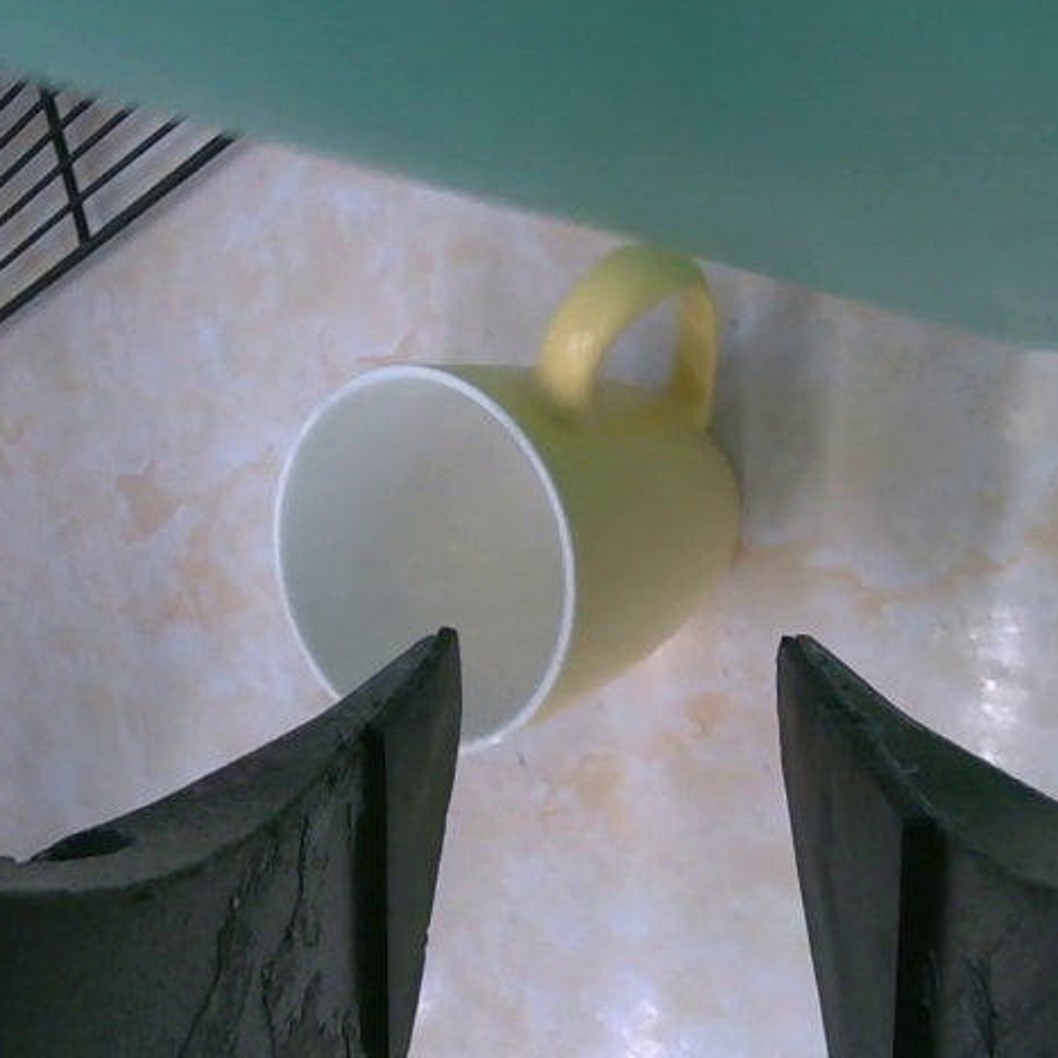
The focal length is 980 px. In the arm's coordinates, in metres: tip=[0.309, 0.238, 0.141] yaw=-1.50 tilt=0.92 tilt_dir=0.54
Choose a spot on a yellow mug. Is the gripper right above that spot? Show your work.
Yellow mug: at (574, 524)
Spot straight below the gripper: (867, 568)
Error right in the image ≈ -0.024 m
Error up in the image ≈ 0.017 m
Image right, in the arm's axes = (cos(yaw), sin(yaw)) = (cos(-1.50), sin(-1.50)) = (0.071, -0.997)
Image up, in the arm's axes = (-sin(yaw), cos(yaw)) = (0.997, 0.071)
Move = error right × image right + error up × image up = -0.024 × (0.071, -0.997) + 0.017 × (0.997, 0.071) = (0.015, 0.025) m
Goal = tip + move = (0.309, 0.238) + (0.015, 0.025) = (0.324, 0.263) m
Length of the move = √(0.015² + 0.025²) = 0.029 m
Lined up (within 0.02 m)? 0.029 ≥ 0.02, so no
